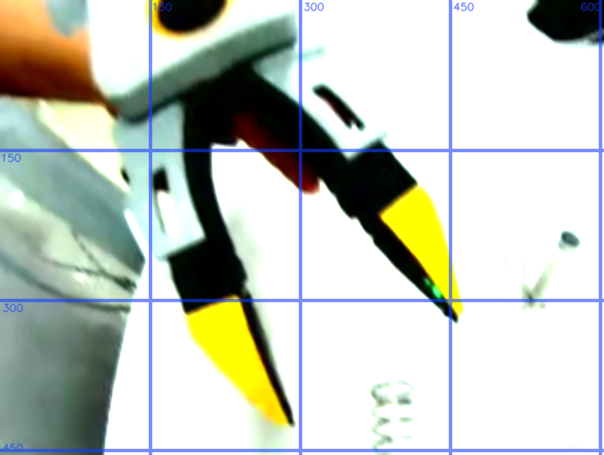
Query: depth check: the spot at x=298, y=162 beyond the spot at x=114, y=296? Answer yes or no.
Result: no
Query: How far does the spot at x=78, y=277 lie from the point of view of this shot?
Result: The spot at x=78, y=277 sits about 29.5 centimeters away.
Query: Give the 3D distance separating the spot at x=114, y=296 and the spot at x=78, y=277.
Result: 3.9 centimeters
